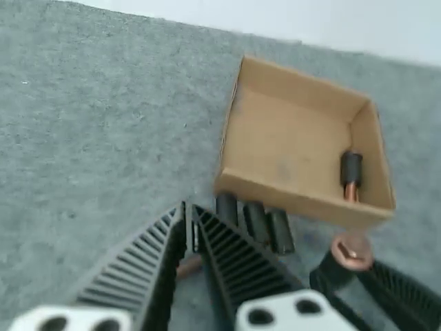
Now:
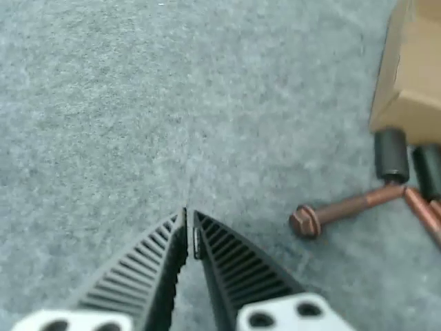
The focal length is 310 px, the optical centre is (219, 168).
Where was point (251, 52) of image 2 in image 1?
[115, 126]
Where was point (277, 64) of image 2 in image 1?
[138, 137]
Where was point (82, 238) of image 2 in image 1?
out of view
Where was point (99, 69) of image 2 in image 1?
out of view
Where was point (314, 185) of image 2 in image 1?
hidden
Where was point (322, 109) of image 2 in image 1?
[176, 177]
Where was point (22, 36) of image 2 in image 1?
out of view
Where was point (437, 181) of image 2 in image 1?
[257, 231]
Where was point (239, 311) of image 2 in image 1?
on the gripper
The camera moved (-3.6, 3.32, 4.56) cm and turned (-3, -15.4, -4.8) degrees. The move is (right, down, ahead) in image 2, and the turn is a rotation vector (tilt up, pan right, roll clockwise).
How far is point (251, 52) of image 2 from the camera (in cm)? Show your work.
Match in image 1: (115, 126)
Lens distortion: small
Corrected for the turn = (115, 126) rotated by (3, 15.4, 4.8) degrees = (206, 107)
Disparity in y = 107 − 52 = 55 px
Pixels from centre = 107 − 168 = -61 px
Depth = (focal length × move down − pixels from centre × move ahead) / disparity = (310 × 3.32 − (-61) × 4.56) / 55 = (1029.2 − (-278.16)) / 55 = 1307.36 / 55 = 23.8 cm
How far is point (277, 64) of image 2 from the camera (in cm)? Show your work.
Match in image 1: (138, 137)
Lens distortion: small
Corrected for the turn = (138, 137) rotated by (3, 15.4, 4.8) degrees = (226, 119)
Disparity in y = 119 − 64 = 55 px
Pixels from centre = 119 − 168 = -49 px
Depth = (focal length × move down − pixels from centre × move ahead) / disparity = (310 × 3.32 − (-49) × 4.56) / 55 = (1029.2 − (-223.44)) / 55 = 1252.64 / 55 = 22.8 cm
